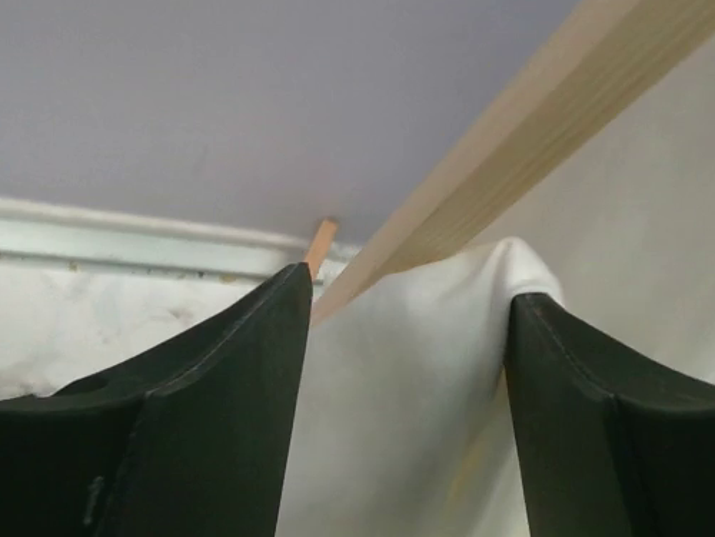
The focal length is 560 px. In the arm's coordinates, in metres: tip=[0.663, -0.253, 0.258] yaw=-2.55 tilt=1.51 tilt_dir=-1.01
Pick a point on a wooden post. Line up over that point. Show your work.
Wooden post: pixel (594, 76)
Going straight down, the gripper lands at: (401, 282)
Gap right in the image ~ -0.005 m (as if seen from straight overhead; perspective puts the point's pixel right of the landing spot)
Gap up in the image ~ 0.002 m
Image right, in the arm's axes = (cos(yaw), sin(yaw)) = (cos(-2.55), sin(-2.55)) = (-0.830, -0.558)
Image up, in the arm's axes = (-sin(yaw), cos(yaw)) = (0.558, -0.830)
Move = gap right * image right + gap up * image up = -0.005 * (-0.830, -0.558) + 0.002 * (0.558, -0.830) = (0.005, 0.001) m
Goal = tip + move = (0.663, -0.253) + (0.005, 0.001) = (0.668, -0.252) m
Length of the move = sqrt(0.005**2 + 0.001**2) = 0.005 m
Lined up already (within 0.02 m)? 0.005 < 0.02, so yes
